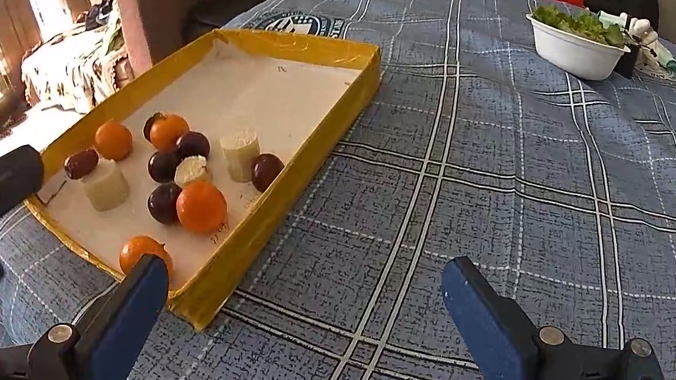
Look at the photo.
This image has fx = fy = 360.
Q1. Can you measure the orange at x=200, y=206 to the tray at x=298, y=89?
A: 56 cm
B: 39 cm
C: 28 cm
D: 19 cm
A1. D

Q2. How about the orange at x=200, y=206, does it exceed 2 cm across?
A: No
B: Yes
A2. B

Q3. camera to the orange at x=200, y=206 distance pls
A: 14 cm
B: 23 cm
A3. B

